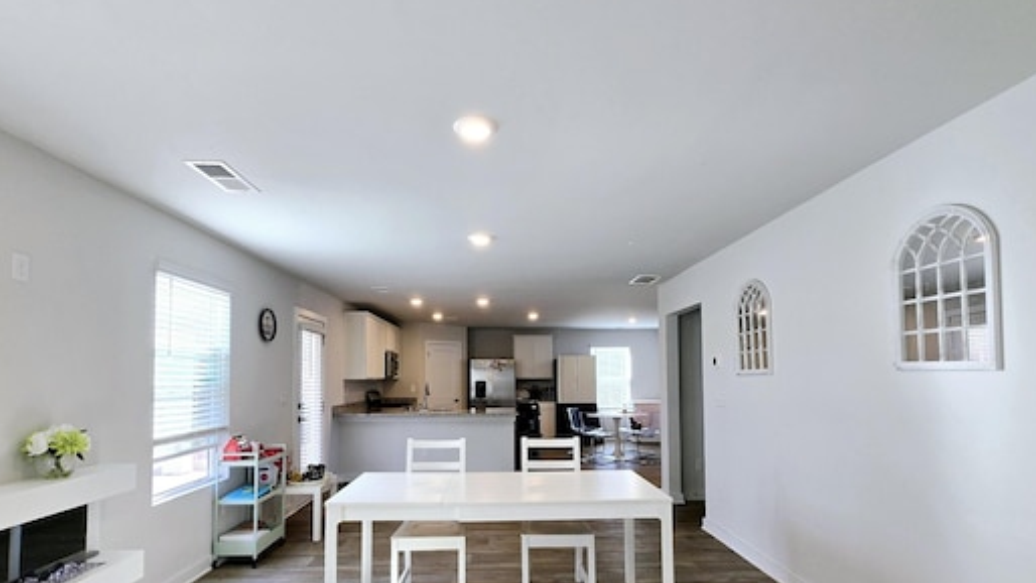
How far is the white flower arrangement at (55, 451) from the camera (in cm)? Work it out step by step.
Opposite edges: (19, 451), (90, 451)
True size ≈ 30.5 cm
Size in the image = 90 - 19 = 71 px
Focal length ≈ 520 px
Depth = focal length × true size / size in the image = 520 × 30.5 / 71 = 223.4 cm
